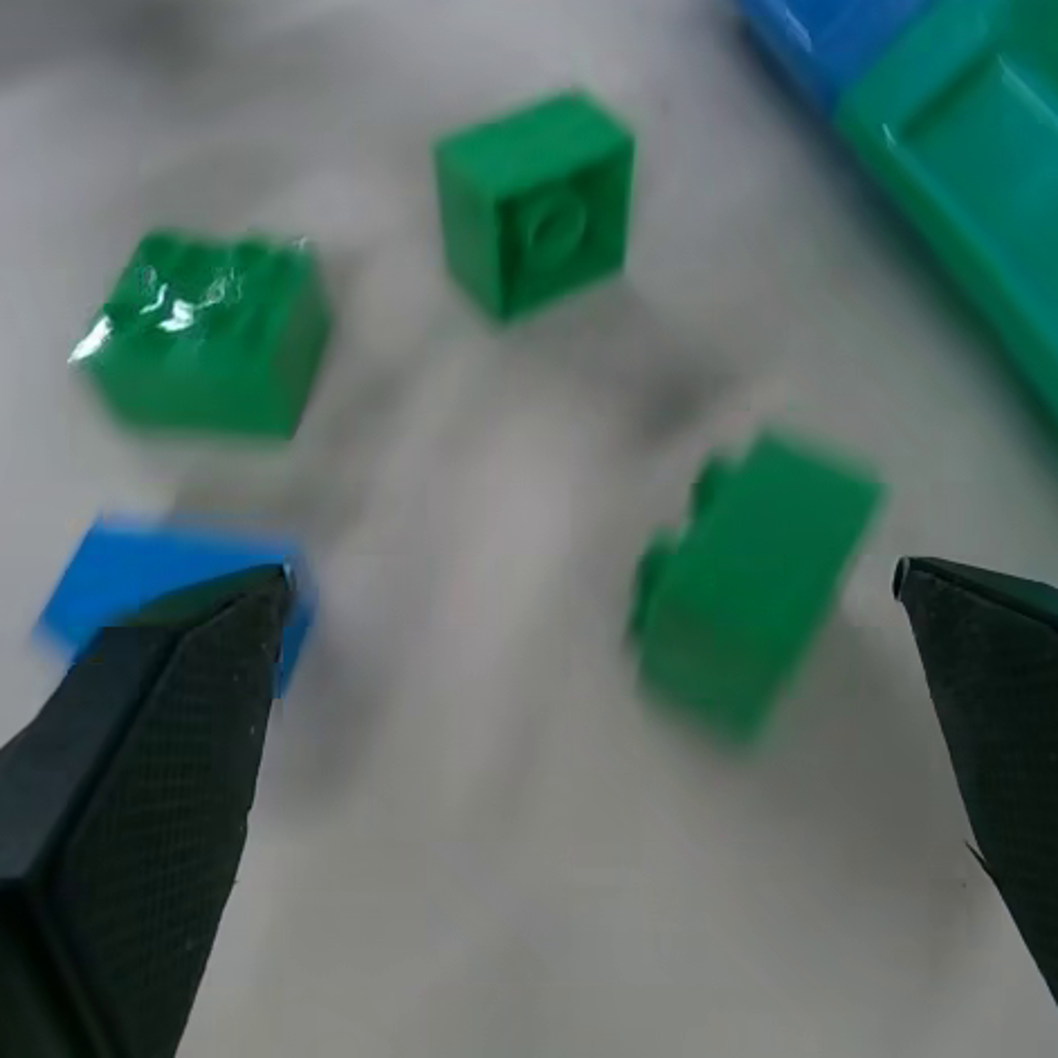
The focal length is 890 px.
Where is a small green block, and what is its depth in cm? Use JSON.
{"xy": [733, 603], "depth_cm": 12.0}
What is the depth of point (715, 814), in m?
0.134
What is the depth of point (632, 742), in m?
0.141
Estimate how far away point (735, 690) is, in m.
0.128
